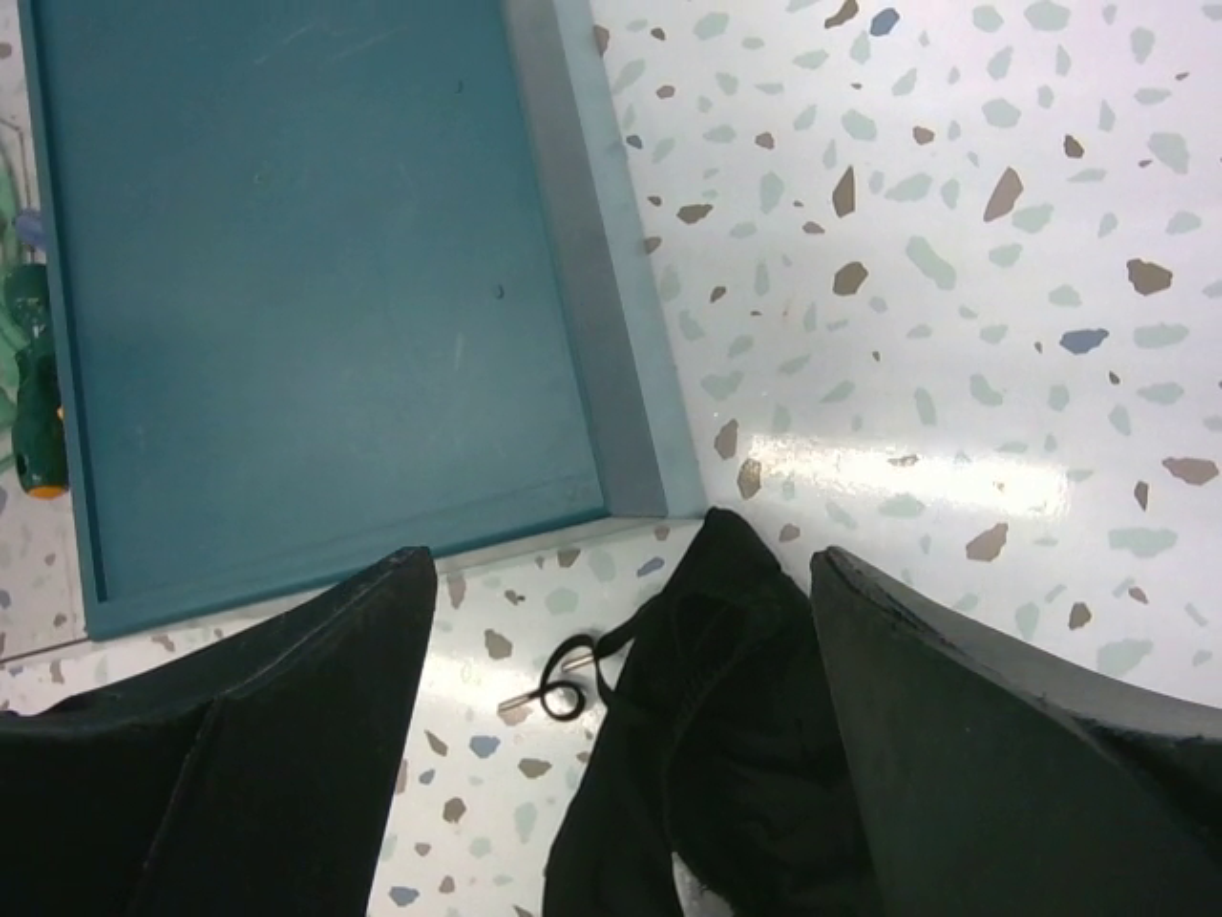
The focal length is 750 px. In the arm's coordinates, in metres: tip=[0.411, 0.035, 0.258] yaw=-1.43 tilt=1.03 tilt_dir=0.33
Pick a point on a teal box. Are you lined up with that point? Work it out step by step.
Teal box: at (308, 287)
Going straight down, the gripper lands at: (758, 564)
Gap right in the picture ≈ -0.152 m
Gap up in the picture ≈ 0.104 m
Picture right, in the arm's axes = (cos(yaw), sin(yaw)) = (cos(-1.43), sin(-1.43)) = (0.140, -0.990)
Picture up, in the arm's axes = (-sin(yaw), cos(yaw)) = (0.990, 0.140)
Move = gap right * picture right + gap up * picture up = -0.152 * (0.140, -0.990) + 0.104 * (0.990, 0.140) = (0.082, 0.165) m
New position = tip + move = (0.411, 0.035) + (0.082, 0.165) = (0.493, 0.200) m
Distance to move = sqrt(0.082^2 + 0.165^2) = 0.184 m
Lined up (within 0.02 m)? 0.184 >= 0.02, so no
